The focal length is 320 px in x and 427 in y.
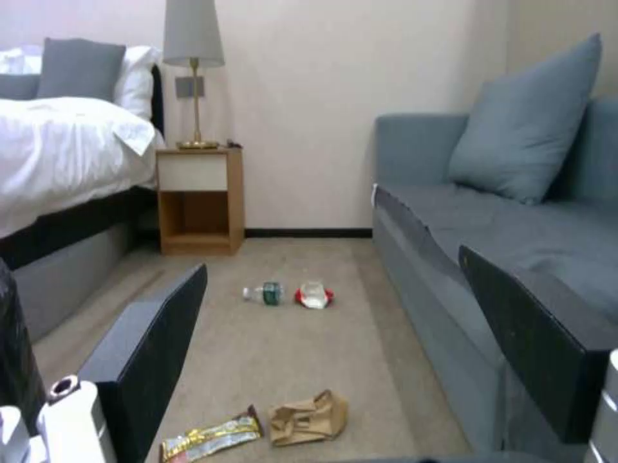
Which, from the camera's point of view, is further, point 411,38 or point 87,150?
point 411,38

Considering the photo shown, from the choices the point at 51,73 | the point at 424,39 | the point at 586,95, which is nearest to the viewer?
the point at 586,95

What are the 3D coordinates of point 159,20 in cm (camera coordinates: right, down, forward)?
(-88.7, -93.4, 188.2)

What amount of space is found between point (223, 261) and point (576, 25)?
1.82 m

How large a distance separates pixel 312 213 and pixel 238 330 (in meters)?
1.06

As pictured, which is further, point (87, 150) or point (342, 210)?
point (342, 210)

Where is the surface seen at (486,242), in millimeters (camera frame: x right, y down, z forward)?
(400, 25, 704)

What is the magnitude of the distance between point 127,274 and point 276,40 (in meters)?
1.27

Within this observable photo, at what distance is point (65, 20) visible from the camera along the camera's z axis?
188.0 centimetres

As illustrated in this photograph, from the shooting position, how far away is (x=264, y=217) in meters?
2.06

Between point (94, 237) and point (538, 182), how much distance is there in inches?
69.06

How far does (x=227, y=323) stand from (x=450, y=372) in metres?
0.73

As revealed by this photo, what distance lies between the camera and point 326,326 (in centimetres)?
110.3

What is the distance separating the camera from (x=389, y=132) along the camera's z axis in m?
1.80

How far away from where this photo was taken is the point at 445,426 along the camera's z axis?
2.338 feet

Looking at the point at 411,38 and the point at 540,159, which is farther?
the point at 411,38

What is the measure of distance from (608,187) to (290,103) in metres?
1.50

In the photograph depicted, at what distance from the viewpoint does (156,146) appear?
183.1 centimetres

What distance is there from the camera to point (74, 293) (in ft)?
3.88

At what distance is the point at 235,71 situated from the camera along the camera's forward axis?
192.1 cm

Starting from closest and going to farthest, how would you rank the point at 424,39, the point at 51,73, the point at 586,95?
the point at 586,95
the point at 51,73
the point at 424,39

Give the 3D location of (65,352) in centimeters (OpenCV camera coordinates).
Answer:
(-74.4, 28.8, 96.5)

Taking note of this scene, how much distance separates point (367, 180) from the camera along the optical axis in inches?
78.85
